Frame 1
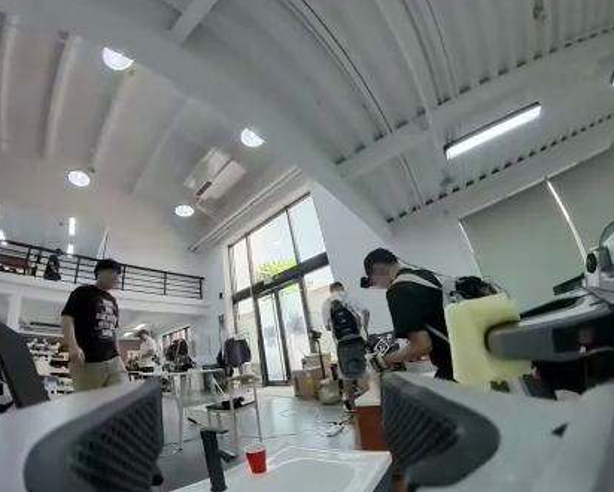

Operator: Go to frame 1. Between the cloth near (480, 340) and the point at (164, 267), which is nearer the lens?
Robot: The cloth near (480, 340).
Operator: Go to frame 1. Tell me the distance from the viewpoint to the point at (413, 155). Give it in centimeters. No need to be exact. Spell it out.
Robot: Two hundred sixty-one centimetres.
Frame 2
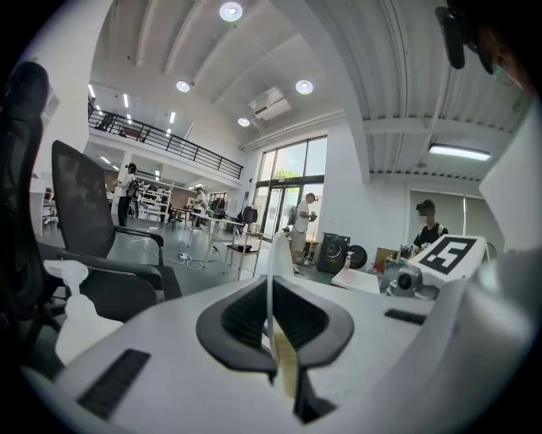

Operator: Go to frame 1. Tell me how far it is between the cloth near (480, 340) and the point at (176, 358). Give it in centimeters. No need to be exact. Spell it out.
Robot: Two hundred seventy-four centimetres.
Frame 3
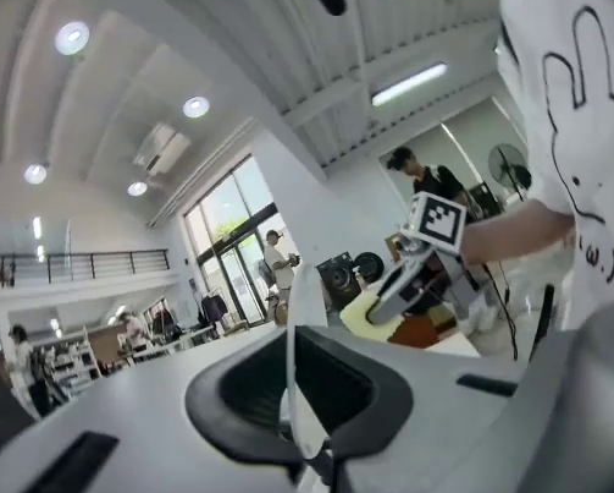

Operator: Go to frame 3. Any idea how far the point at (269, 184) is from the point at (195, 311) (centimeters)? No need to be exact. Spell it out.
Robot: Four hundred sixty centimetres.
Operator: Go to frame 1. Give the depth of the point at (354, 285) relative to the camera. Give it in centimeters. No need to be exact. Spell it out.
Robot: Four hundred twenty centimetres.
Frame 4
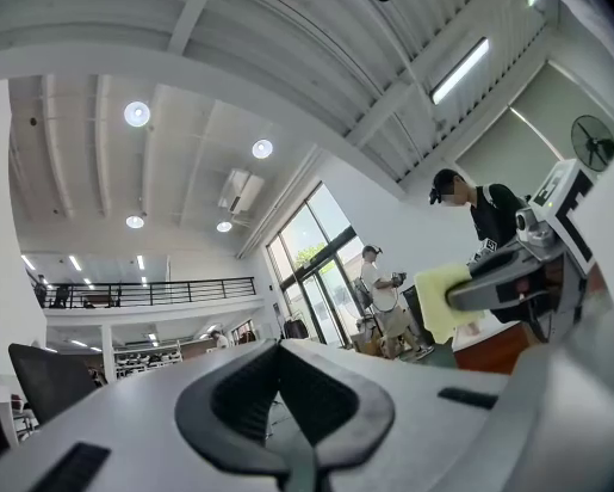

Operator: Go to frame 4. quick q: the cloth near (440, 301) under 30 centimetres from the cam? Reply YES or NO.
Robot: YES.
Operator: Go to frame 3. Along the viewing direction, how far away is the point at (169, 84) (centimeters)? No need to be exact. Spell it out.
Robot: Two hundred fifty-four centimetres.
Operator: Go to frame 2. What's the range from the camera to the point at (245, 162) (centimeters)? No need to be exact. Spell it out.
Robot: Six hundred seventy-six centimetres.
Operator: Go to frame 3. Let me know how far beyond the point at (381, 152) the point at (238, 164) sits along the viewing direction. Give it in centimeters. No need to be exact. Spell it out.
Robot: One hundred forty-one centimetres.
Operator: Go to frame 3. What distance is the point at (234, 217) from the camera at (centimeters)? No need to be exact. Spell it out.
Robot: Five hundred ten centimetres.
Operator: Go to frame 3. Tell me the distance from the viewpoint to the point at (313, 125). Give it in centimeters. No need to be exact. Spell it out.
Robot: Two hundred forty-one centimetres.
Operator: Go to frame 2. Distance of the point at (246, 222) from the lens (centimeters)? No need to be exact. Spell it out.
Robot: Five hundred seventy-eight centimetres.
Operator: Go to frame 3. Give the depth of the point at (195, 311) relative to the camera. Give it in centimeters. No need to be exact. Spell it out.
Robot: Five hundred nineteen centimetres.
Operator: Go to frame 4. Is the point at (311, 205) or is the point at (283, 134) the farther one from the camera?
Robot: The point at (311, 205).
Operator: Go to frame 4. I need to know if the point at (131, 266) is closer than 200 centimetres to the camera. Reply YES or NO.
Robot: NO.
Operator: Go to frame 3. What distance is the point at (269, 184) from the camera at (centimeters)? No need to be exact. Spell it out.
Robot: Four hundred twenty-eight centimetres.
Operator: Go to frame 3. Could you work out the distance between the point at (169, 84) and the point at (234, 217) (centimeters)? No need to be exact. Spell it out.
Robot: Three hundred eighty-two centimetres.
